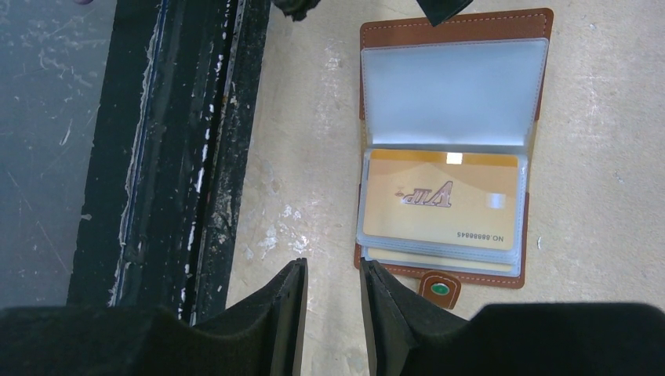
Prompt: Should a person facing the camera turn right to look at the leather cover located at (525,23)?
Response: no

Prompt: If the camera swivels sideways, in which direction, right or left, is the gold card located at (439,195) lost before it is ever centred?
Response: left

